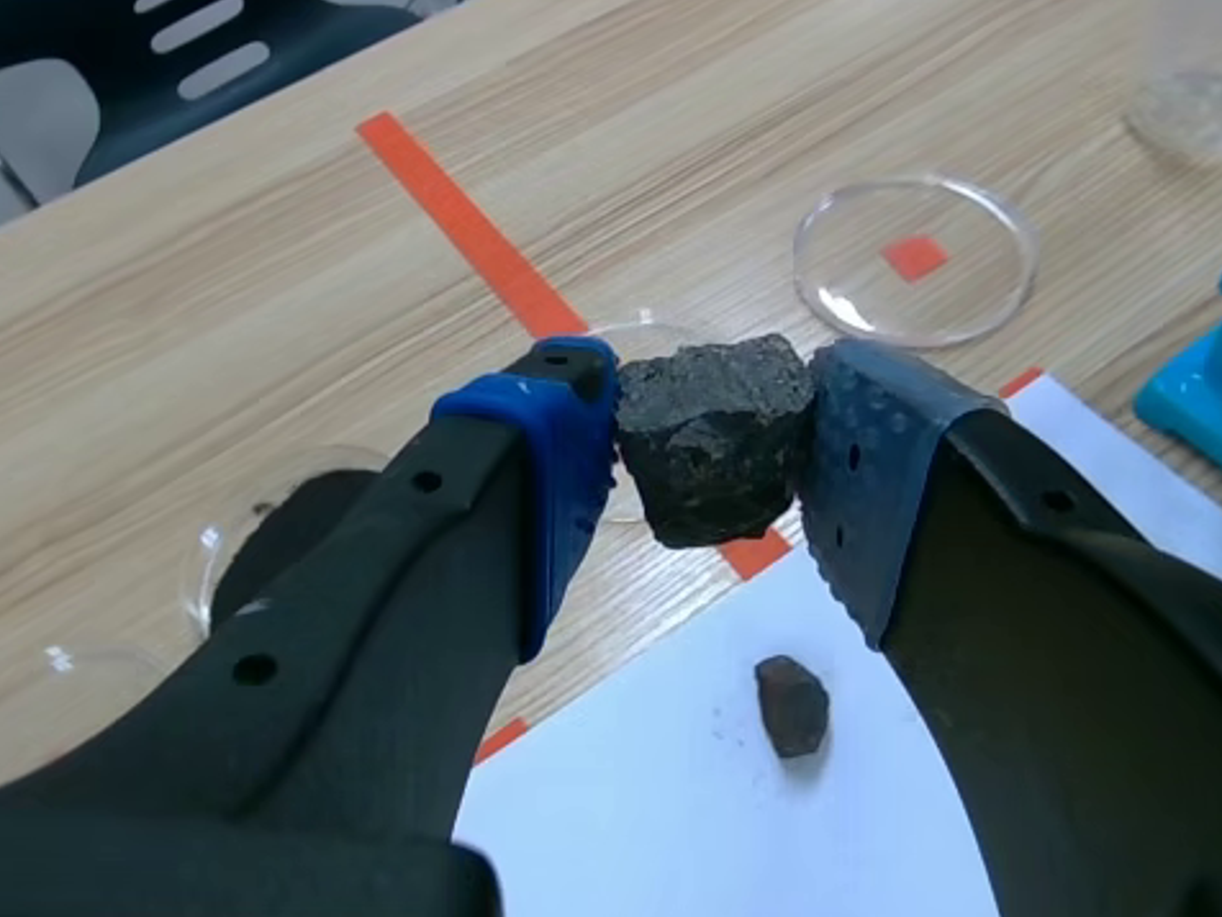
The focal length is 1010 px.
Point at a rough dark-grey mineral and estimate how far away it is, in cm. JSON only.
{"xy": [717, 435], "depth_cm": 12.9}
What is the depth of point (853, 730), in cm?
29.1
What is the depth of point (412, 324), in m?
0.42
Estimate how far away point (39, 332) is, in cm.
45.6
